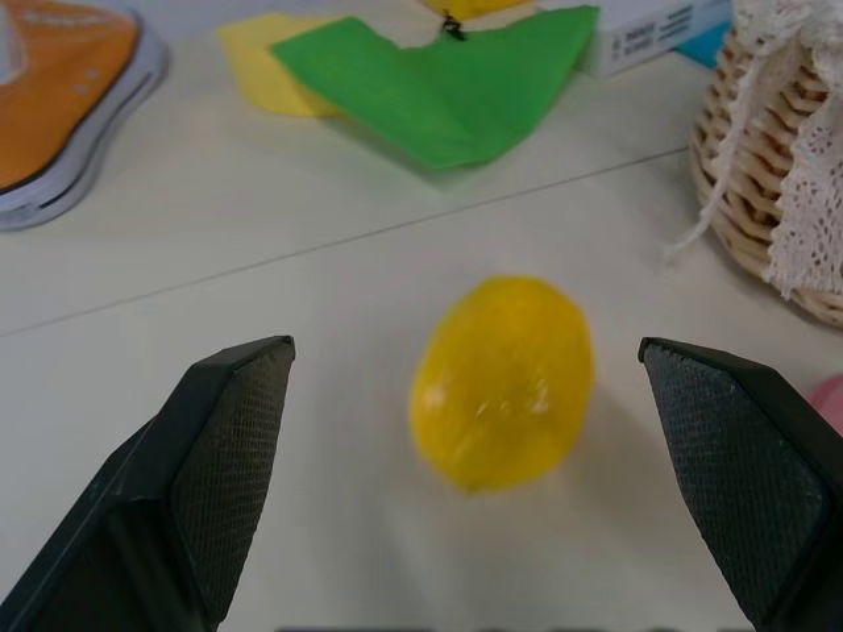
[INFO] the yellow lemon located at <505, 374> real width (mm): 52
[INFO] the yellow lemon located at <505, 374> depth (mm): 149
